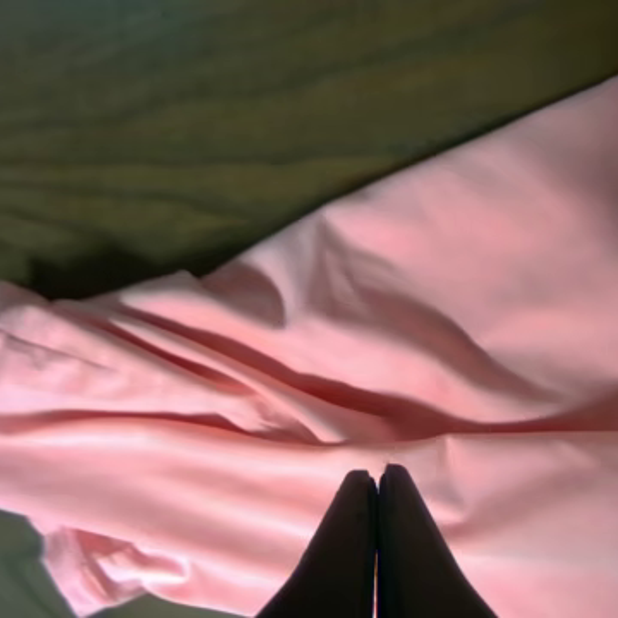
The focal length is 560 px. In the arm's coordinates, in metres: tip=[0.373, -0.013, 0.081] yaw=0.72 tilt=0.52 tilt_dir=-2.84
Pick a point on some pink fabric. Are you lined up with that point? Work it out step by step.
Pink fabric: at (562, 325)
Where the gripper would land: (511, 361)
Offset right in the picture ≈ 0.014 m
Offset up in the picture ≈ 0.013 m
Picture right, in the arm's axes = (cos(yaw), sin(yaw)) = (cos(0.72), sin(0.72)) = (0.752, 0.659)
Picture up, in the arm's axes = (-sin(yaw), cos(yaw)) = (-0.659, 0.752)
Move = offset right · picture right + offset up · picture up = 0.014 · (0.752, 0.659) + 0.013 · (-0.659, 0.752) = (0.002, 0.019) m
New position = tip + move = (0.373, -0.013) + (0.002, 0.019) = (0.375, 0.006) m
Distance to move = √(0.002² + 0.019²) = 0.019 m
Lined up (within 0.02 m)? 0.019 < 0.02, so yes
